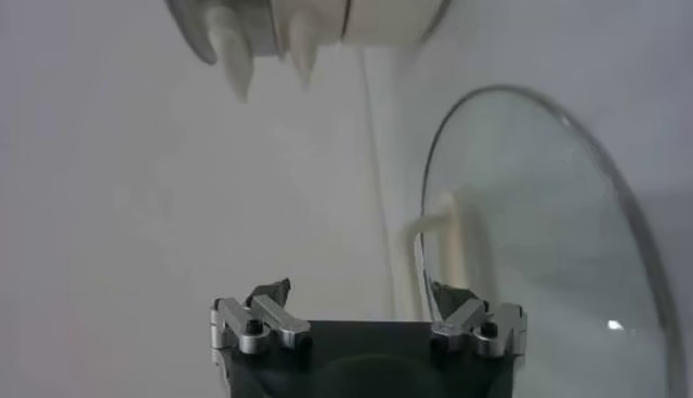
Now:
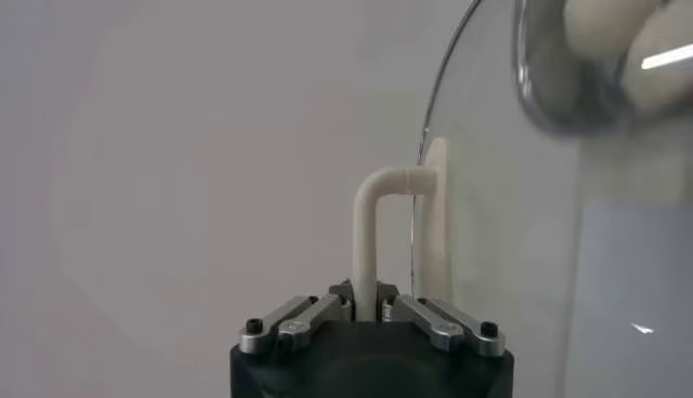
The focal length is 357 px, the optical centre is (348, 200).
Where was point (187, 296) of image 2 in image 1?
[22, 320]
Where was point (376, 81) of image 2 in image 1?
[174, 86]
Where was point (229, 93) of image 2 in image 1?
[38, 121]
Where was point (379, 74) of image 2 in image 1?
[176, 80]
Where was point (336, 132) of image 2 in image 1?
[146, 135]
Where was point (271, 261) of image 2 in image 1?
[105, 264]
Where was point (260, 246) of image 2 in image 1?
[92, 252]
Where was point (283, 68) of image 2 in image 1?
[87, 91]
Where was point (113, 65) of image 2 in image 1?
out of view
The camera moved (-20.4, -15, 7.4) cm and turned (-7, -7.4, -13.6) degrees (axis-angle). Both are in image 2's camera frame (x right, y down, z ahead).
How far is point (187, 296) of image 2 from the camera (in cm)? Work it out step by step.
In image 1: (22, 320)
Lens distortion: small
Without the rotation = (22, 320) rotated by (7, 7.4, 13.6) degrees = (91, 199)
Shift in y = 199 - 296 = -97 px
Pixels from centre = 199 - 200 = -1 px
Depth = (focal length · move down - pixels from centre · move ahead) / shift = (357 · (-15) - (-1) · 7.4) / (-97) = (-5355 - (-7.4)) / (-97) = -5347.6 / (-97) = 55.1 cm
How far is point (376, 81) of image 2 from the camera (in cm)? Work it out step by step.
In image 1: (174, 86)
Lens distortion: small
Without the rotation = (174, 86) rotated by (7, 7.4, 13.6) degrees = (256, 10)
Shift in x = 256 - 376 = -120 px
Pixels from centre = 256 - 348 = -92 px
Depth = (focal length · move right - pixels from centre · move ahead) / shift = (357 · (-20.4) - (-92) · 7.4) / (-120) = (-7282.8 - (-680.8)) / (-120) = -6602 / (-120) = 55.0 cm
